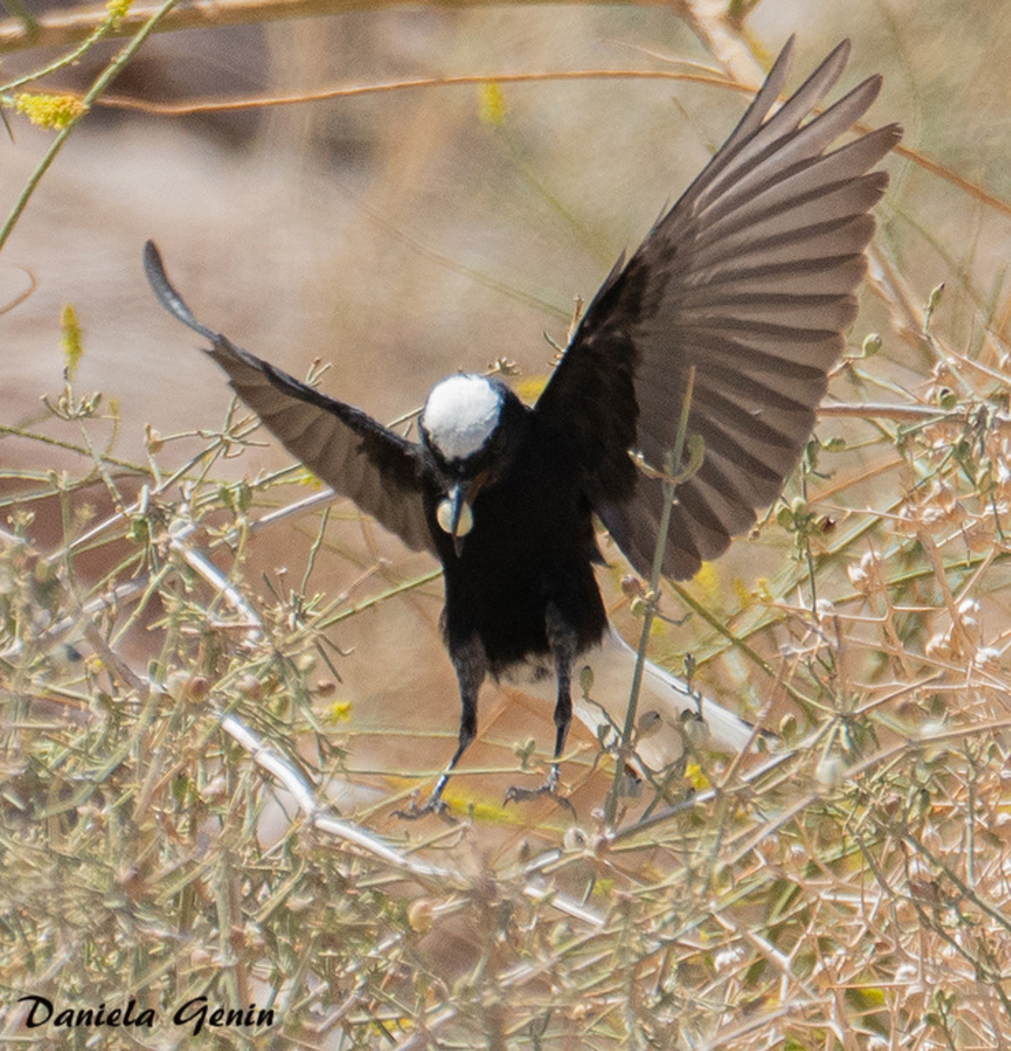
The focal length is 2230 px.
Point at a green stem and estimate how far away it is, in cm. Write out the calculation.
Position in the image: (653, 595)
Edge pixels: (608, 825), (694, 366)
Apparent size = √((694 - 608)² + (825 - 366)²) = 467 px
Actual size ≈ 12.3 cm
Distance from the camera = focal length · actual size / apparent size = 2230 · 12.3 / 467 = 58.7 cm
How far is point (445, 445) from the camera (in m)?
0.803
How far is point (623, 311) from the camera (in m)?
0.761
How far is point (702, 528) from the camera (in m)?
0.806
